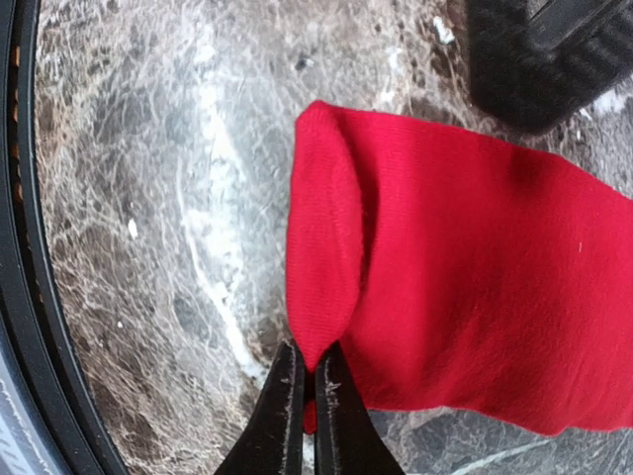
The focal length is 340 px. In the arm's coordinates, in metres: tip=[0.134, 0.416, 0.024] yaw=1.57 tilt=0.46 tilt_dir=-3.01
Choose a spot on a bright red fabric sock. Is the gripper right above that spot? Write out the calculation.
Bright red fabric sock: pixel (462, 257)
Where the gripper would land: (314, 338)
Gap right in the picture ~ 0.038 m
Gap up in the picture ~ 0.025 m
Picture right, in the arm's axes = (cos(yaw), sin(yaw)) = (cos(1.57), sin(1.57)) = (0.001, 1.000)
Picture up, in the arm's axes = (-sin(yaw), cos(yaw)) = (-1.000, 0.001)
Move = gap right * picture right + gap up * picture up = 0.038 * (0.001, 1.000) + 0.025 * (-1.000, 0.001) = (-0.025, 0.038) m
Target = tip + move = (0.134, 0.416) + (-0.025, 0.038) = (0.109, 0.454) m
Distance to move = sqrt((-0.025)**2 + 0.038**2) = 0.045 m
Lined up (within 0.02 m)? 0.045 >= 0.02, so no
